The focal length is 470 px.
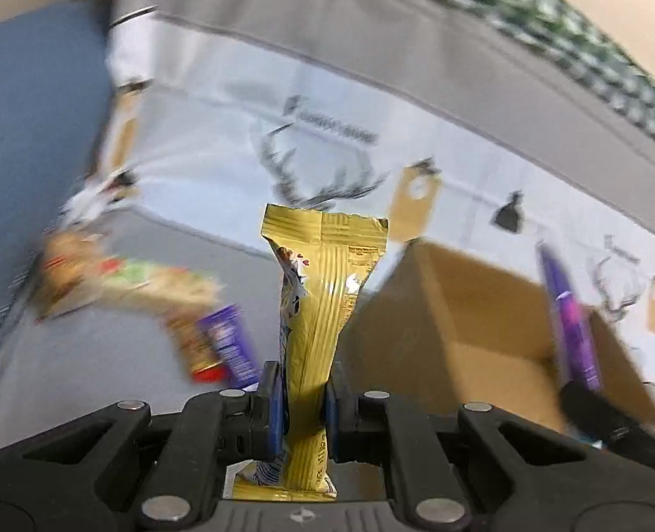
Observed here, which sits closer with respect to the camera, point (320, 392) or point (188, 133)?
point (320, 392)

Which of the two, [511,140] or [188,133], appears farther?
[511,140]

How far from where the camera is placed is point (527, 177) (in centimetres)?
68.6

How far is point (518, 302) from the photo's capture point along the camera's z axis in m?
0.468

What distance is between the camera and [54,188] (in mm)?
337

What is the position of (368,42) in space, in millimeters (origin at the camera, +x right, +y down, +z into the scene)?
(57, -298, 571)

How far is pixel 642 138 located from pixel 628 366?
54.1 centimetres

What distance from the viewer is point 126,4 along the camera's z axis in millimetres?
427

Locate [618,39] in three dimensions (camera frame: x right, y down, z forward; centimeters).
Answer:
(62.7, -47.5, 76.2)

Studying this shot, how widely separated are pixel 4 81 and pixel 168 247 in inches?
9.46

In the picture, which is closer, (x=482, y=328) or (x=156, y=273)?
(x=156, y=273)

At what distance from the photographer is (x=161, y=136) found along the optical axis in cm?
55.3

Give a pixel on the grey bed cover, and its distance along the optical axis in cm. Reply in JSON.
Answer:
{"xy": [100, 343], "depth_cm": 33.7}

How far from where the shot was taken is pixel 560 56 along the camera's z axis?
62.4 cm

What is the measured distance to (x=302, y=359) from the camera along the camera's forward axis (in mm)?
126

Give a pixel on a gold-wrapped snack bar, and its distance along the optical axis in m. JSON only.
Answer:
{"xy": [319, 318], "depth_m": 0.127}

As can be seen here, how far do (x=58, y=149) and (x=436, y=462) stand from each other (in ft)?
1.217

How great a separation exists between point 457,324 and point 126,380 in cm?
33.1

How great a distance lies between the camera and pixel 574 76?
0.647 metres
